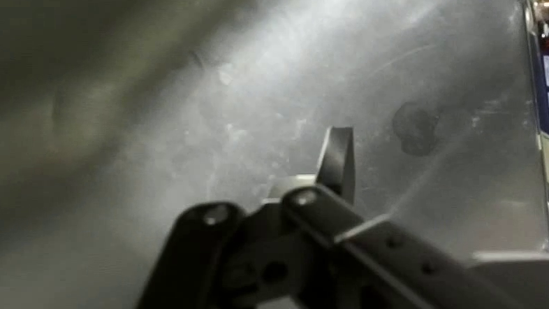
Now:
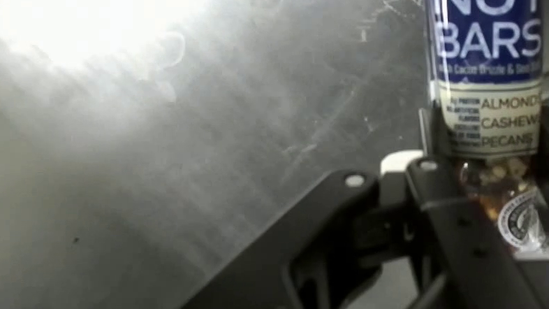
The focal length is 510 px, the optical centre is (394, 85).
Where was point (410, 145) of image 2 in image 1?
out of view
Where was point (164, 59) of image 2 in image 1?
hidden
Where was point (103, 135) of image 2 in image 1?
hidden
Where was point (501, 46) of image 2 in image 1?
moved
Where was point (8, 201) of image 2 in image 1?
out of view
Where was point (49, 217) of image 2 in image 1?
out of view
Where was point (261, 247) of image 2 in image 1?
on the gripper
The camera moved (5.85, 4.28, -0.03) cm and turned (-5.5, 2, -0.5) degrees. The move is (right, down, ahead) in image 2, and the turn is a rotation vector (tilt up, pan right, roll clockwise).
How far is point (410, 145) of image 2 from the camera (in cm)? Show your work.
Match in image 1: out of view, so can't triangulate
Estimated depth ~ 24.6 cm
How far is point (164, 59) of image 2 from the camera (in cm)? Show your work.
Match in image 1: hidden, so can't triangulate
Estimated depth ~ 23.6 cm
